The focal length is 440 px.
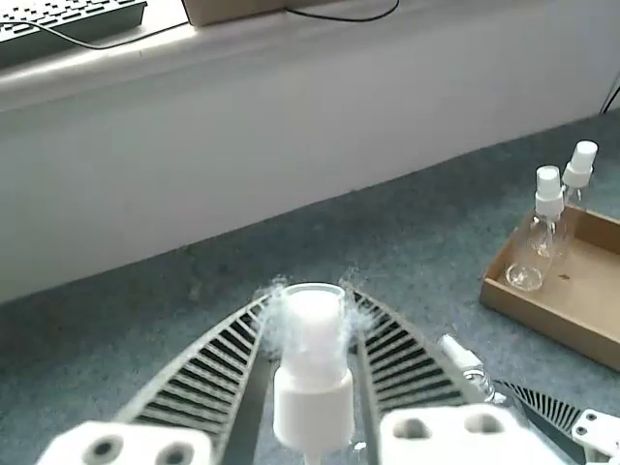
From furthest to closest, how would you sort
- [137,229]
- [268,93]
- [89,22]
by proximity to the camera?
[137,229]
[268,93]
[89,22]

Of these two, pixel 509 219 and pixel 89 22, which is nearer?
pixel 89 22

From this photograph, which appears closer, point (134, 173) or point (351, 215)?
point (134, 173)

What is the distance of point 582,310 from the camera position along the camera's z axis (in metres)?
0.445

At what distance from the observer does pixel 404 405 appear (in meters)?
0.090

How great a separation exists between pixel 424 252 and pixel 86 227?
0.402 meters

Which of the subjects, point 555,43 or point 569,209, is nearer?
point 569,209

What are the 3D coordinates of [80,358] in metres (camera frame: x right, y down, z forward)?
(-0.252, 0.140, 0.483)

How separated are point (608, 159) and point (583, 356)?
32.1cm

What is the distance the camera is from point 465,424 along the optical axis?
0.258ft

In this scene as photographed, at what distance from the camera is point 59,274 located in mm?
550

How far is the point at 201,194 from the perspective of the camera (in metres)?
0.538

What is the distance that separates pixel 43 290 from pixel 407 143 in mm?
511

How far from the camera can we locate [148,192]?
0.512m

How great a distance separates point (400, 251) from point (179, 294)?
272 mm

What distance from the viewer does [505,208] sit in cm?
55.8

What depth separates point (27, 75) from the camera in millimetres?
374

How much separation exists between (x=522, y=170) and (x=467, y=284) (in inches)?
8.66

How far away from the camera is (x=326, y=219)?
0.584 meters

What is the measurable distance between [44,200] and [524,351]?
52.1 cm

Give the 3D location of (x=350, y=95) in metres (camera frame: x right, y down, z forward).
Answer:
(0.048, -0.160, 0.514)

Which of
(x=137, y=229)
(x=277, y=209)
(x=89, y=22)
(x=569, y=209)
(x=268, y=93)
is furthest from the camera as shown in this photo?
(x=277, y=209)

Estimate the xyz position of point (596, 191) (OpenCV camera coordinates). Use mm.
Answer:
(365, -51, 559)
